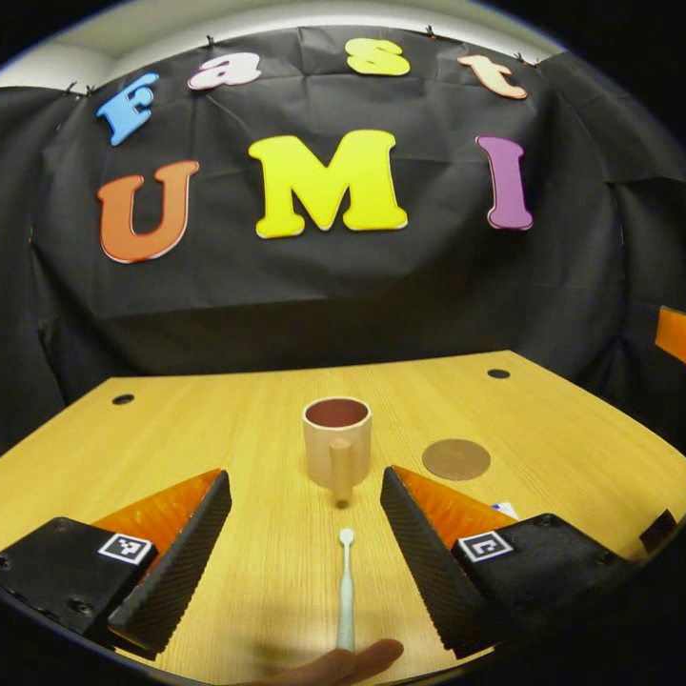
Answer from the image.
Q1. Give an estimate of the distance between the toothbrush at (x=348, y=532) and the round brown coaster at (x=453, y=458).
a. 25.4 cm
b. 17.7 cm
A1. b.

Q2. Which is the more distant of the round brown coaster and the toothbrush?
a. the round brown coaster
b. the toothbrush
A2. a.

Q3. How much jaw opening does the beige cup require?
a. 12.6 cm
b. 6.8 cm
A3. b.

